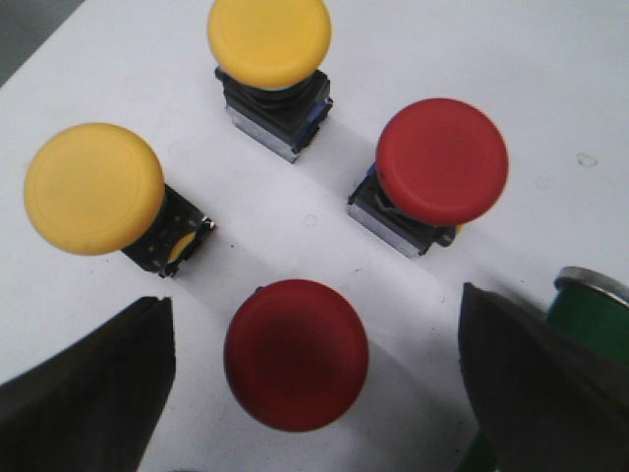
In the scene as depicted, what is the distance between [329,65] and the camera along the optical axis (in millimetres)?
228

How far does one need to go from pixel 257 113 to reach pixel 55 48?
114 millimetres

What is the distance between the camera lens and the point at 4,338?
0.646 ft

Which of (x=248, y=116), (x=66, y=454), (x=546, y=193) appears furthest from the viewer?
(x=546, y=193)

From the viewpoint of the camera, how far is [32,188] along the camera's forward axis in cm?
13.5

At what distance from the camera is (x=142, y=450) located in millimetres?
97

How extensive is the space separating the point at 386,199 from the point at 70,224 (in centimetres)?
9.6

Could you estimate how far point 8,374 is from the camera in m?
0.19

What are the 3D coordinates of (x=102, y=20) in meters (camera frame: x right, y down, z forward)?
(-0.100, -0.092, 0.230)

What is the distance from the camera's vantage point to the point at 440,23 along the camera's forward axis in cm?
23.4

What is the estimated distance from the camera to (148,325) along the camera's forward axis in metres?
0.10

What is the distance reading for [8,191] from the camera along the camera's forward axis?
21.1cm

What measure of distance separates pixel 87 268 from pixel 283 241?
3.26 inches

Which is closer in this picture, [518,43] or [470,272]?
[470,272]

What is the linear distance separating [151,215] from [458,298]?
0.13m

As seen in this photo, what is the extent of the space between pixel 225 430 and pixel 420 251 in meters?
0.10

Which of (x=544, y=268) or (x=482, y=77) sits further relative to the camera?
(x=482, y=77)

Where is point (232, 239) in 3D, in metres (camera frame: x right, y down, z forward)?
(-0.036, 0.011, 0.208)

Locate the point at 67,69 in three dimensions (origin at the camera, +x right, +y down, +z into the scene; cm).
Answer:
(-11.4, -6.7, 22.4)

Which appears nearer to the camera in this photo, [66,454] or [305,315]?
[66,454]

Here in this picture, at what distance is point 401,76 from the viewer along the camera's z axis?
8.95 inches

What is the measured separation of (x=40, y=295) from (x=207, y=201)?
0.08m

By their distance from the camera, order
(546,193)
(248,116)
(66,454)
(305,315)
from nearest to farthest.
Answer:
(66,454), (305,315), (248,116), (546,193)
